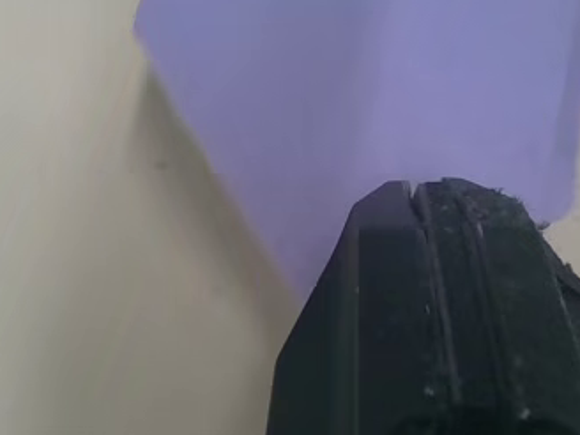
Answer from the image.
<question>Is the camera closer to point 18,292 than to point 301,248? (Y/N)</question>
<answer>N.</answer>
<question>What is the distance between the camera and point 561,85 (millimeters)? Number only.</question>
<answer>114</answer>
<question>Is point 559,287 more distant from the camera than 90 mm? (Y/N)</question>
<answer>N.</answer>
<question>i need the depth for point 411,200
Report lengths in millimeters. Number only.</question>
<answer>78</answer>
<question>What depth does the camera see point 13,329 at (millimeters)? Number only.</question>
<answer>140</answer>
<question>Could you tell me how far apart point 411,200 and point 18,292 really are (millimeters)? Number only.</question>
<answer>93</answer>
